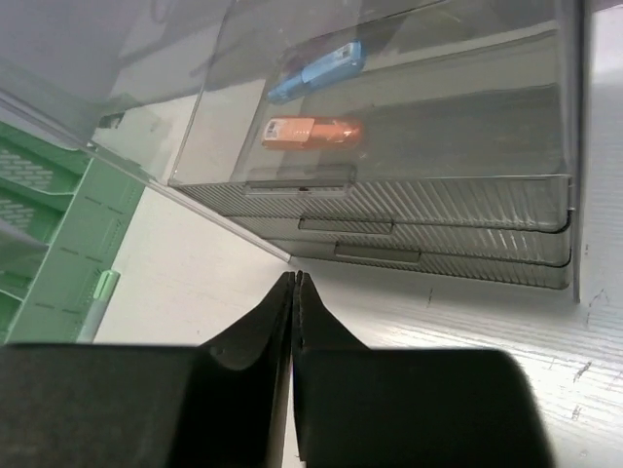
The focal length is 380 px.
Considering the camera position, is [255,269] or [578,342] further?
[255,269]

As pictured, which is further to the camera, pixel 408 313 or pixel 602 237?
pixel 408 313

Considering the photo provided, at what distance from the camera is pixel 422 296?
1.000ft

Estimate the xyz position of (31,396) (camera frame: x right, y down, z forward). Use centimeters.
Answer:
(-2.3, 1.3, 3.1)

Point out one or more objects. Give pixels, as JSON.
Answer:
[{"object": "blue highlighter", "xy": [316, 71]}]

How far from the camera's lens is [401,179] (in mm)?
175

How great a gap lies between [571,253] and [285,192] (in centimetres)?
15.6

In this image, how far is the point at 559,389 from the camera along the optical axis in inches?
9.26

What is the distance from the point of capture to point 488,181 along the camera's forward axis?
0.506ft

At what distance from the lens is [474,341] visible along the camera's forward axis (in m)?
0.272

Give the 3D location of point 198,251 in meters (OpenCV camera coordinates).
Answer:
(-0.146, 0.014, 0.488)

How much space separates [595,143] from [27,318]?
656 millimetres

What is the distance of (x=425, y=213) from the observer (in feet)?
0.655

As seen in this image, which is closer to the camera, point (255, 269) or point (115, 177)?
point (255, 269)

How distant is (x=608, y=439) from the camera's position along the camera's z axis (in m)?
0.215

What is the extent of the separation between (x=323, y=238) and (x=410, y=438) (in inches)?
10.58

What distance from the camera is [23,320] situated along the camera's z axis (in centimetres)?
50.3

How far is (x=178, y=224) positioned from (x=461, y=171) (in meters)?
0.449
